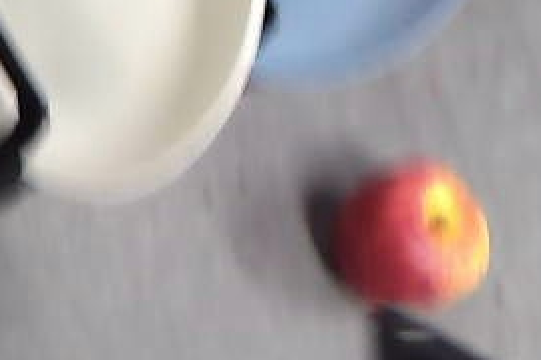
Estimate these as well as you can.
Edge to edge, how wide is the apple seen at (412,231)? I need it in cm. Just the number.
7.9
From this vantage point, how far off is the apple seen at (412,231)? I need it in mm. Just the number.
441
